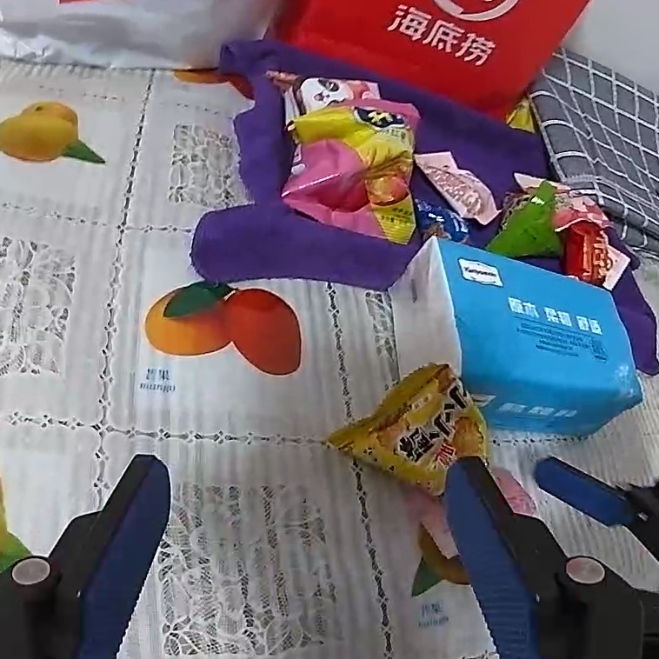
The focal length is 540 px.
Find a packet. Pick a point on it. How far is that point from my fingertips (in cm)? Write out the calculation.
Where the fingertips would meet: at (304, 466), depth ≈ 13.1 cm
Packet: at (425, 424), depth ≈ 23.4 cm
Forward = object depth - fingertip depth = 23.4 - 13.1 = 10.3 cm
Right of the fingertips ≈ 5.4 cm
Down from the fingertips ≈ 0.9 cm
Distance = √(forward² + right² + down²) = √(10.3² + 5.4² + 0.9²) = 11.7 cm
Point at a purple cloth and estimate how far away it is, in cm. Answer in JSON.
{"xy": [261, 240], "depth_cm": 27.9}
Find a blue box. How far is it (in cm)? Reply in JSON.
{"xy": [535, 342], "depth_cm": 26.6}
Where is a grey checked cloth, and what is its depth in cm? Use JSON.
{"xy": [618, 142], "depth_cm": 51.9}
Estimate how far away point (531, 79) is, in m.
0.44
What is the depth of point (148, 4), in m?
0.31
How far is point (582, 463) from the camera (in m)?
0.31
